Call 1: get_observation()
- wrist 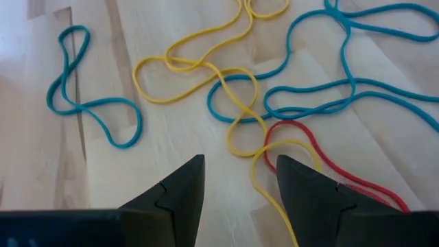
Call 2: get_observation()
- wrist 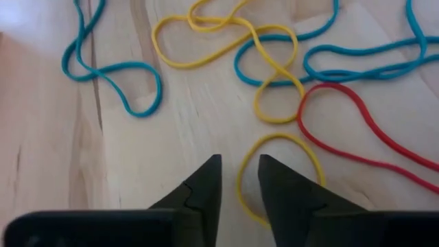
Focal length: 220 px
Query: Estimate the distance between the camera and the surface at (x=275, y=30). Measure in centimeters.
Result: 13.5 cm
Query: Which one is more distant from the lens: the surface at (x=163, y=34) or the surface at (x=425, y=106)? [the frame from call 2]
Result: the surface at (x=163, y=34)
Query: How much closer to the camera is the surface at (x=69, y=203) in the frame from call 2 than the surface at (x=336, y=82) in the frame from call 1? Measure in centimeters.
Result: 3.1 cm
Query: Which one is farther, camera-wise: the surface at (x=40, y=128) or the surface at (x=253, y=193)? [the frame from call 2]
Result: the surface at (x=40, y=128)
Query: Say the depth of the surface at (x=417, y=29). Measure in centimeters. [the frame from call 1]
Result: 16.5 cm
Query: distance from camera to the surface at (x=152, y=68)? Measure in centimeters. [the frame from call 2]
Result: 13.8 cm
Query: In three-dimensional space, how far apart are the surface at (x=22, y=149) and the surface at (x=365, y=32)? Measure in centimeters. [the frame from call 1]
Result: 26.4 cm
